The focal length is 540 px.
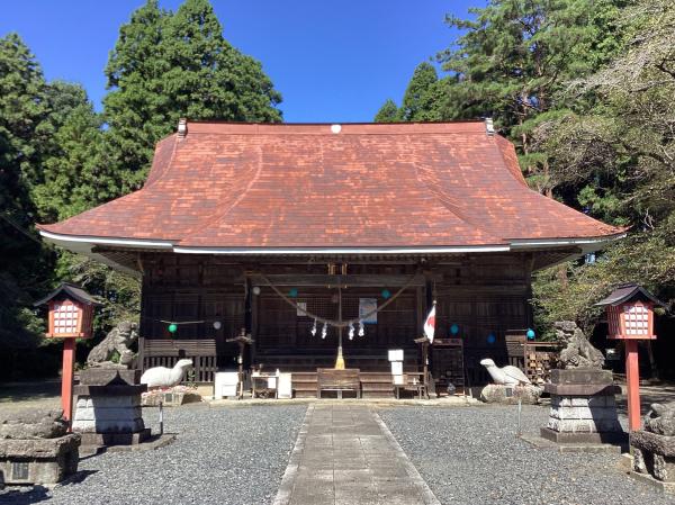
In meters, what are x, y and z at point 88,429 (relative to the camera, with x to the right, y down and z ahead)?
(-3.17, 2.25, 6.85)

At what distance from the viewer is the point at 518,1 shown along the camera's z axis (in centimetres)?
2183

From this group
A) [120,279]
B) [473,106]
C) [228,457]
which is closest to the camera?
[228,457]

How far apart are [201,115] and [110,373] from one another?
17452 millimetres

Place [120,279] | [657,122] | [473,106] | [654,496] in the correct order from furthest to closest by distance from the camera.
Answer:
[473,106], [120,279], [657,122], [654,496]

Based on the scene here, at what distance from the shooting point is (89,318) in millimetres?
6594

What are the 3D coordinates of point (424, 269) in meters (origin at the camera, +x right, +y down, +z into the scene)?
(1.93, 0.37, 11.91)

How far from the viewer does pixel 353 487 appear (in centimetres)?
470

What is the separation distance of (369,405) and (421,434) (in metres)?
3.21

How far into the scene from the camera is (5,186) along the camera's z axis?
60.0 ft

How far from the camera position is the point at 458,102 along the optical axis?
23984 millimetres

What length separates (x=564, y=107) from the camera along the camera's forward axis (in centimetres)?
2058

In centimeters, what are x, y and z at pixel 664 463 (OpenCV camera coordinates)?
(302, 196, 497)

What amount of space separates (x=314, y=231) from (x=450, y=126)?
702 centimetres

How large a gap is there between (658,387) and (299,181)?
499 inches

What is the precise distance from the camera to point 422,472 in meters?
5.46

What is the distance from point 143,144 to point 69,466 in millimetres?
18475

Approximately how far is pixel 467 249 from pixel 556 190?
1401cm

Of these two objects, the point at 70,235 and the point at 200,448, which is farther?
the point at 70,235

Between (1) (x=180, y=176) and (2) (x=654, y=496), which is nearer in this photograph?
(2) (x=654, y=496)

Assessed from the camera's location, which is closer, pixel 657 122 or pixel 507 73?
pixel 657 122

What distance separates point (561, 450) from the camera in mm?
6473

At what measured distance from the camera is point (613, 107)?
11023mm
